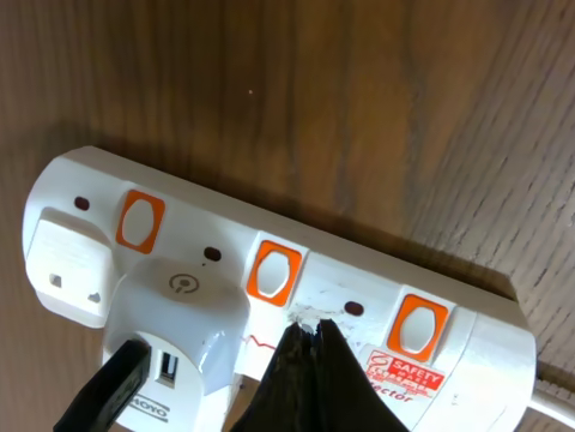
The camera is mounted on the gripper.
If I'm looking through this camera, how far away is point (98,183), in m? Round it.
0.14
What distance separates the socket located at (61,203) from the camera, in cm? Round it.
15
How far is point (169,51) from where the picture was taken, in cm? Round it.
14
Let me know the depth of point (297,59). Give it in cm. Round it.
13
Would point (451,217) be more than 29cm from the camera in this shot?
No.
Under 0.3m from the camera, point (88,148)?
Yes.
